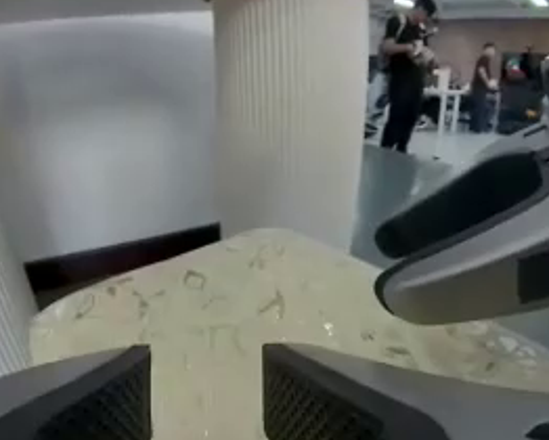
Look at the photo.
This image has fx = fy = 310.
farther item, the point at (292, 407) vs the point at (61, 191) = point at (61, 191)
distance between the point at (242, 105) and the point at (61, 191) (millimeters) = 565
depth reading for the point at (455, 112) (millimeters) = 4523
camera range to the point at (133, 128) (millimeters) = 775
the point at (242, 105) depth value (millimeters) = 508
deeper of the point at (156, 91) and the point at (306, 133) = point at (156, 91)
